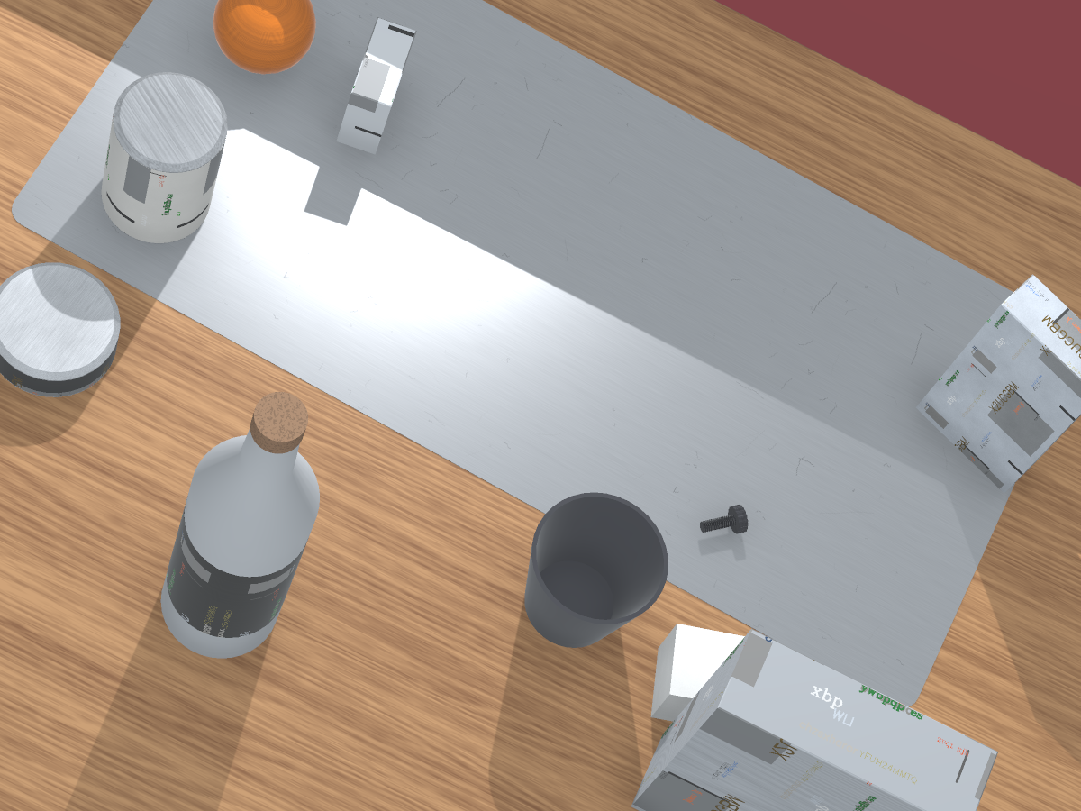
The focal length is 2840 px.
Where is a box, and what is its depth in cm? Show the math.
Position in the image: (1012, 385)
Edges: (972, 338), (1066, 429)
Size in pixels = sqrt((1066 - 972)**2 + (429 - 338)**2) = 131 px
True size ~ 8.6 cm
Distance = focal length * true size / size in pixels = 2840 * 8.6 / 131 = 186.4 cm
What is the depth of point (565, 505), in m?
1.81
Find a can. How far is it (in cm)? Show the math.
Position in the image: (163, 157)
Edges: (108, 145), (217, 170)
Size in pixels = sqrt((217 - 108)**2 + (170 - 145)**2) = 112 px
True size ~ 7.2 cm
Distance = focal length * true size / size in pixels = 2840 * 7.2 / 112 = 182.6 cm
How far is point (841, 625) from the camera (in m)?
1.91
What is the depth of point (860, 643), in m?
1.91
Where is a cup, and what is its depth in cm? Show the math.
Position in the image: (593, 569)
Edges: (587, 645), (609, 493)
Size in pixels = sqrt((609 - 587)**2 + (645 - 493)**2) = 154 px
True size ~ 10.0 cm
Distance = focal length * true size / size in pixels = 2840 * 10.0 / 154 = 184.4 cm
